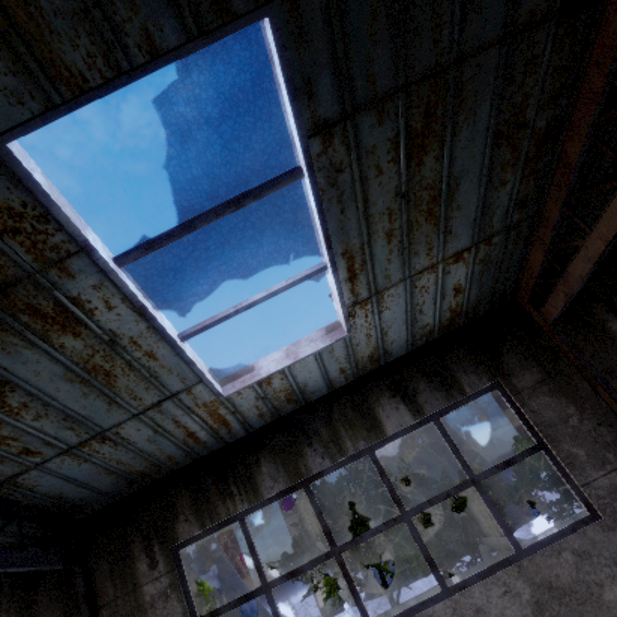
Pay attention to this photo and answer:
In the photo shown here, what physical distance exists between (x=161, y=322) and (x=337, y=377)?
140 inches

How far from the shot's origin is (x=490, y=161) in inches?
204

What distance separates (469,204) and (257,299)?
8.67ft

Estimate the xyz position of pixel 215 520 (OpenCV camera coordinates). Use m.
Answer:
(-1.43, 3.18, 7.31)

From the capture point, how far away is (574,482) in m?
7.05

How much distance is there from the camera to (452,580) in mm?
21239

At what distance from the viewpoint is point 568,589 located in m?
6.50

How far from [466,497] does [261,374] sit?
25434mm

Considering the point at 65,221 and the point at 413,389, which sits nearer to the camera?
the point at 65,221

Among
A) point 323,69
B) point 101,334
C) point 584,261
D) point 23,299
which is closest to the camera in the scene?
point 323,69

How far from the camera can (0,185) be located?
302cm

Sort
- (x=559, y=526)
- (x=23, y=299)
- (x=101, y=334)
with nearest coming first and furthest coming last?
(x=23, y=299) < (x=101, y=334) < (x=559, y=526)

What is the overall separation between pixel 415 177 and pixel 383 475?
4517mm

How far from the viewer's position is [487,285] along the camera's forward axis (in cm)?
745

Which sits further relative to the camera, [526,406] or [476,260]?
[526,406]

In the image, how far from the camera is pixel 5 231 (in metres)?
3.29

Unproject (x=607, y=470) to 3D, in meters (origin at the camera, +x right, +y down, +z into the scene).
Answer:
(3.98, 2.16, 7.02)

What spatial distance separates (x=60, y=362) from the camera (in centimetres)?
460

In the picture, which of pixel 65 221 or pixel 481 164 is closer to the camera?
pixel 65 221

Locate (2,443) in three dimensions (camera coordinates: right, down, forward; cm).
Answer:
(-346, 152, 518)

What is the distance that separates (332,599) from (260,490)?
66.4 feet

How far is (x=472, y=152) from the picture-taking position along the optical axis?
16.2ft

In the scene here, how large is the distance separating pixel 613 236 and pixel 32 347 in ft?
20.1
